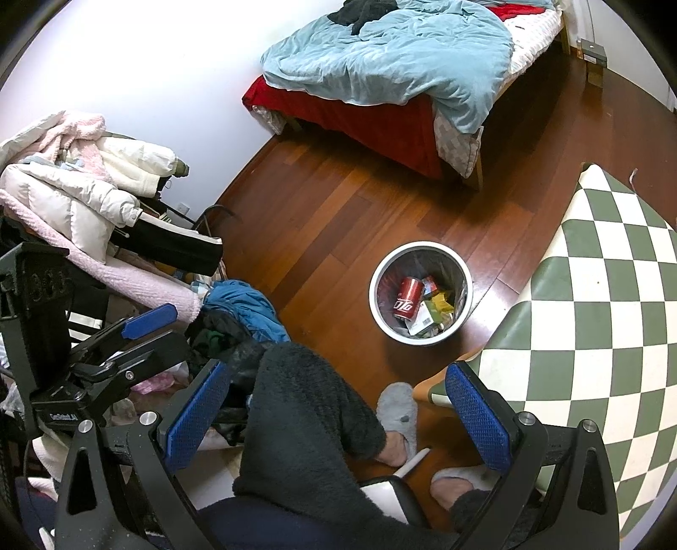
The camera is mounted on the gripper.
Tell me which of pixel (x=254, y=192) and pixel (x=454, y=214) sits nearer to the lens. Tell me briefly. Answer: Looks like pixel (x=454, y=214).
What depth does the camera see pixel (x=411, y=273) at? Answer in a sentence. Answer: The depth is 27.9 inches.
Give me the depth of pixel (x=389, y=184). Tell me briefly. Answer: About 42.6 inches from the camera.
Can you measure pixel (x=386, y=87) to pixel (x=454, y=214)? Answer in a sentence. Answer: It's about 20.5 inches.
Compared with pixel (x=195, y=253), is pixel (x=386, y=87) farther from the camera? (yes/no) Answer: no
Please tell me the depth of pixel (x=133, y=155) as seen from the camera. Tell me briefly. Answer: Maybe 29.5 inches.
